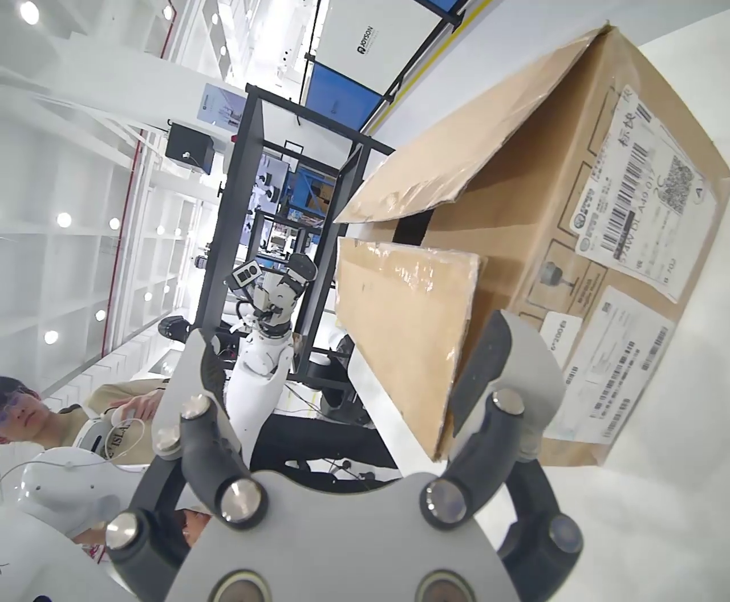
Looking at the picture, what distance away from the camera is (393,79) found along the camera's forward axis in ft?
10.063

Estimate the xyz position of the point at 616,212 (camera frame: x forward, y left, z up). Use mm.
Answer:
(138, -138, 46)

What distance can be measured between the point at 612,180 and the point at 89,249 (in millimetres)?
5985

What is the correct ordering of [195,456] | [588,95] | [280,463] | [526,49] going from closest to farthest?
[195,456] → [588,95] → [280,463] → [526,49]

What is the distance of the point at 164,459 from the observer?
73 mm

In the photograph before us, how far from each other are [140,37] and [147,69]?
133.2 cm

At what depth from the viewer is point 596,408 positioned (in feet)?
0.596

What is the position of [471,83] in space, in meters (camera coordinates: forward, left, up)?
(1.732, -0.749, 1.421)

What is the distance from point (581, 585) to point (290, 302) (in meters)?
0.481

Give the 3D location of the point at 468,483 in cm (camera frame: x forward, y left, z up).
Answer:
(6.2, -2.5, -4.3)

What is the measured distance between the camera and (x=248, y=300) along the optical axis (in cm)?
49.7

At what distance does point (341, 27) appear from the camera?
2.525 metres

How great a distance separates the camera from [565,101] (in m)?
0.127

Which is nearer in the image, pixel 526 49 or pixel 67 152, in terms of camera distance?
pixel 526 49

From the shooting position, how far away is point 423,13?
2.192 m

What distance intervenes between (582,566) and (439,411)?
0.671 ft

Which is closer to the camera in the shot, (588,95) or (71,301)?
(588,95)

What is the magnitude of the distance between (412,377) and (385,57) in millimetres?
3687

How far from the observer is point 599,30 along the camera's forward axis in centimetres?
11.2

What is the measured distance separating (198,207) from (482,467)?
6.715 metres

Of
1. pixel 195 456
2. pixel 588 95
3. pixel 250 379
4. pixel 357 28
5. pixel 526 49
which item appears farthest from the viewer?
pixel 357 28

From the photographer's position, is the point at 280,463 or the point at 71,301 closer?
the point at 280,463

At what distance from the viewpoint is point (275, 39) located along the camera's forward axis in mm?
4121
